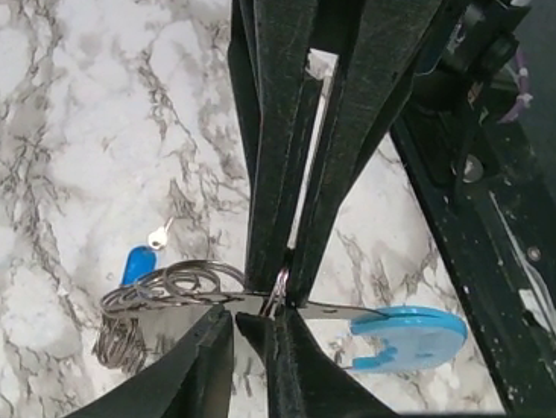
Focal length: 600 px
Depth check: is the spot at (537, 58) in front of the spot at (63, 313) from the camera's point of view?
No
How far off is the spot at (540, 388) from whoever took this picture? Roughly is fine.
470 mm
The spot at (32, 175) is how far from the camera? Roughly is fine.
497 mm
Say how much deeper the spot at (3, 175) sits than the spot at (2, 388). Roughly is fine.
78 mm
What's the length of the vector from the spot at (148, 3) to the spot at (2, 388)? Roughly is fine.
386 mm
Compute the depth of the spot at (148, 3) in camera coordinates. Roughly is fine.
603 mm
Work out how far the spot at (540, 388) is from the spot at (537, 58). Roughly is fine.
353 mm
